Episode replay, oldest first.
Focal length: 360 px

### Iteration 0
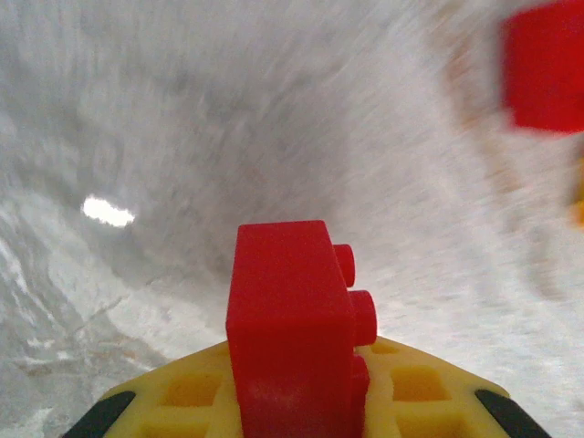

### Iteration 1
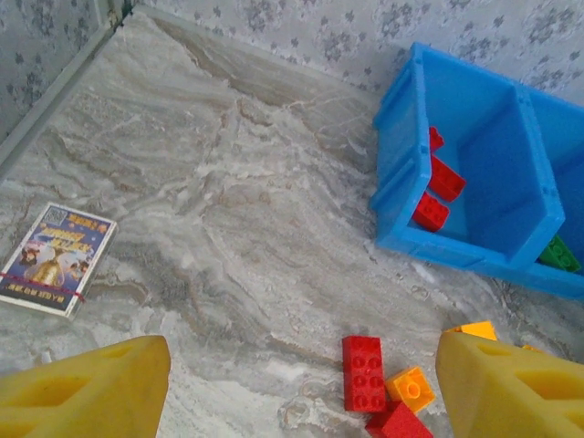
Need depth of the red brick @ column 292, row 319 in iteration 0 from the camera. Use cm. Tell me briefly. 5.3 cm or so.
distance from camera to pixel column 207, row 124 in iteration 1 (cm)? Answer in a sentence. The depth is 42.2 cm.
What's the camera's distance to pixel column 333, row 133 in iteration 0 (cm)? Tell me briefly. Maybe 10.3 cm.
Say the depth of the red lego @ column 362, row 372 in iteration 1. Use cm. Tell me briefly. Depth: 32.1 cm.
